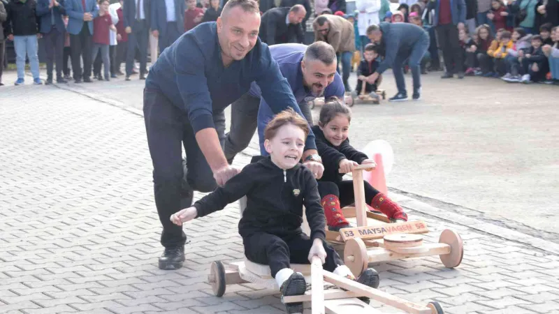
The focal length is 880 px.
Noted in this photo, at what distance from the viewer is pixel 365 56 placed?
15.2 m

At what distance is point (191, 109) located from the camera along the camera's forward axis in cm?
492

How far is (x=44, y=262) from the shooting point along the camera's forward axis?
6008mm

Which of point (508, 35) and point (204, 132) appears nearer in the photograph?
point (204, 132)

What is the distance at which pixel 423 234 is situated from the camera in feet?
21.4

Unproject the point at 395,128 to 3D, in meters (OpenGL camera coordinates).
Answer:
(1.59, 0.39, -12.05)

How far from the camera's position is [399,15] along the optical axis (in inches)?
742

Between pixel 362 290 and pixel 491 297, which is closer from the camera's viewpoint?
pixel 362 290

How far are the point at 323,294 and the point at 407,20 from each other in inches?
665

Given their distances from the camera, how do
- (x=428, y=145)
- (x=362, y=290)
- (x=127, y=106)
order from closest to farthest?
1. (x=362, y=290)
2. (x=428, y=145)
3. (x=127, y=106)

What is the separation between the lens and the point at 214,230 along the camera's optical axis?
6875mm

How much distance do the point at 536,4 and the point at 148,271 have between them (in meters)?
14.1

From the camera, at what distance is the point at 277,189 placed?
4891 millimetres

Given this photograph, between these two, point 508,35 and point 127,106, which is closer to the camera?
point 127,106

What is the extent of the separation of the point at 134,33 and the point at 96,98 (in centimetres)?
334

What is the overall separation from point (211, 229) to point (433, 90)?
10722mm

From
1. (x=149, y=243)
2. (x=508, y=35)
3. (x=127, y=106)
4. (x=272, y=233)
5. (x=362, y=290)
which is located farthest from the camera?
(x=508, y=35)

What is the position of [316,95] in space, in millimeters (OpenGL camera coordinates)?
(247, 412, -5949)

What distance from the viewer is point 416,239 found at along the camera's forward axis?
215 inches

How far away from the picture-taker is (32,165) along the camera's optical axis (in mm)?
10047

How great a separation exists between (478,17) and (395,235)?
1492 cm

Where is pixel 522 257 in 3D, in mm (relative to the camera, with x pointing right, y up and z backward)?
(1607, -668, -5844)

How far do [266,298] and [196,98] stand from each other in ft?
3.99
